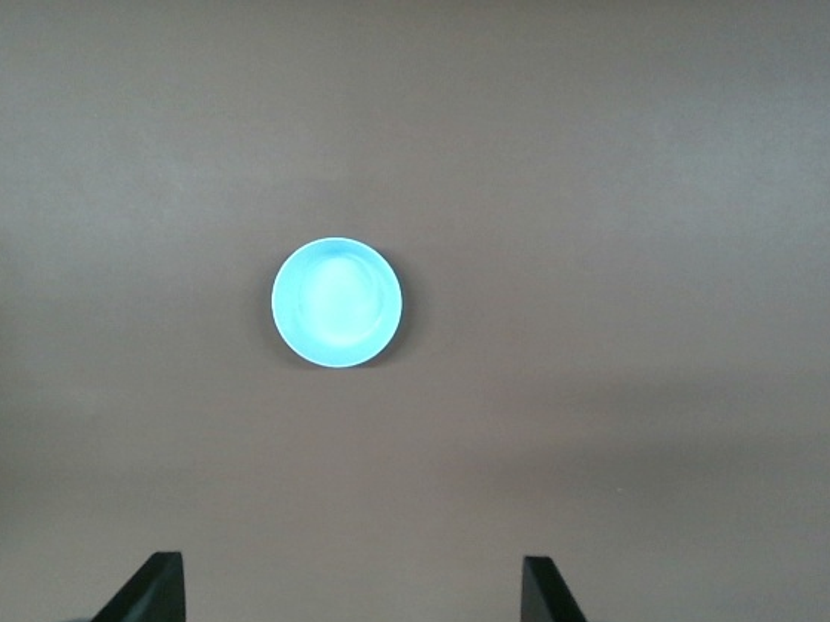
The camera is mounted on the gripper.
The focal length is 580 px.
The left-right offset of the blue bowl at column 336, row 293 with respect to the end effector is two inches to the left.
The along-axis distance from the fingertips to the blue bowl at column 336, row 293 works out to sixteen inches.
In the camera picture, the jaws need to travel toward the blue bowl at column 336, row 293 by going up.
